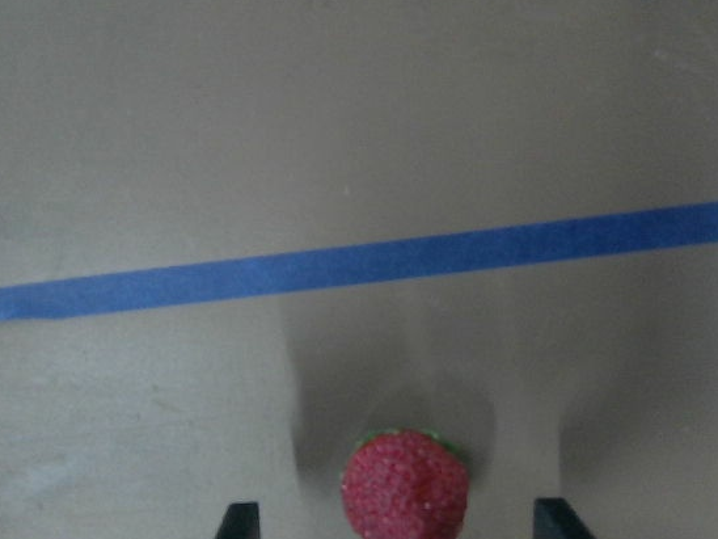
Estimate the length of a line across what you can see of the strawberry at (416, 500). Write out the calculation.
Actual size ≈ 3.1 cm
Endpoints: (353, 453), (458, 532)
Size in pixels = √((458 - 353)² + (532 - 453)²) = 131 px
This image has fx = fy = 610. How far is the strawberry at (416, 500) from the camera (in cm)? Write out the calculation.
Distance from the camera = focal length · actual size / size in pixels = 610 · 3.1 / 131 = 14.4 cm
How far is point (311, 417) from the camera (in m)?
0.16
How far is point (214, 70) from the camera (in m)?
0.14
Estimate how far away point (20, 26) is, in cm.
14.0
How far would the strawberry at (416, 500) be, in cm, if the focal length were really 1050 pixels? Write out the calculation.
Distance from the camera = focal length · actual size / size in pixels = 1050 · 3.1 / 131 = 24.8 cm
